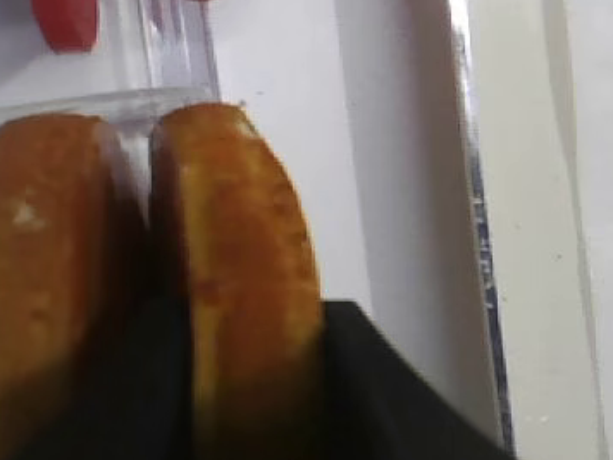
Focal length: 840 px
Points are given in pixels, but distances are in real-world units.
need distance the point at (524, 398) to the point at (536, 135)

2.6 in

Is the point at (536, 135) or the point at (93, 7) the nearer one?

the point at (93, 7)

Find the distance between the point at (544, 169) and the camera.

8.5 in

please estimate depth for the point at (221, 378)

4.1 in

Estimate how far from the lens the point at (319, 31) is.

8.2 in

